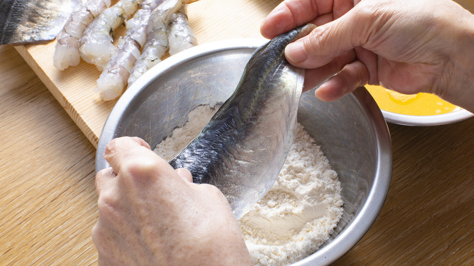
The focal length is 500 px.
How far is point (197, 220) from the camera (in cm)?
24.4
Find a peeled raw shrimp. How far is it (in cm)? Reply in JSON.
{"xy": [180, 33], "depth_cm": 42.3}
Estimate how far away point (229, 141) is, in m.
0.305
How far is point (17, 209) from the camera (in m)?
0.376
